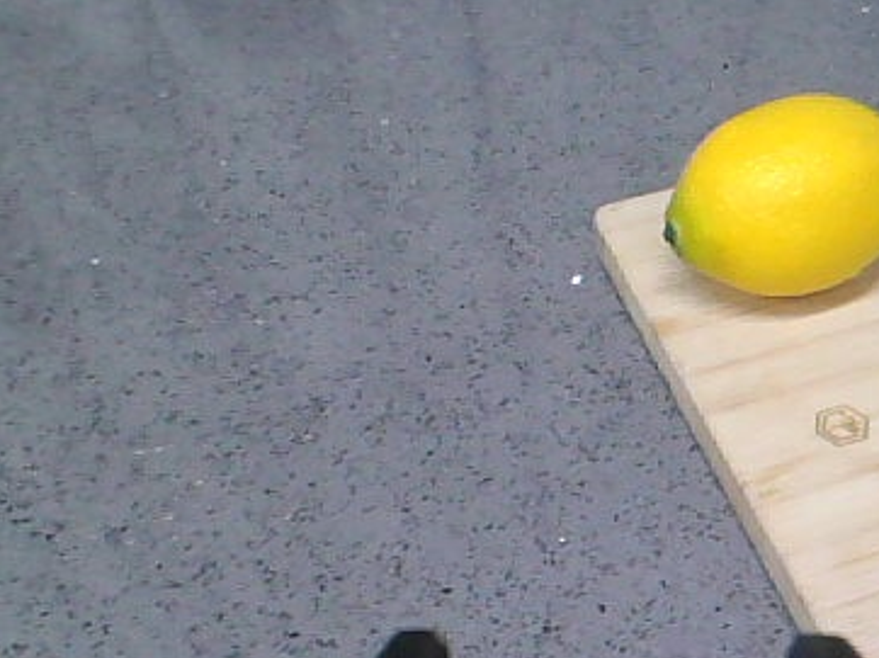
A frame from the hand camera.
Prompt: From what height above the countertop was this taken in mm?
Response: 303

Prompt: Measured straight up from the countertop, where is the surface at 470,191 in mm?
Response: 0

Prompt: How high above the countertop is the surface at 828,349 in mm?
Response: 19

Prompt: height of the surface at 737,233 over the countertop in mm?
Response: 58

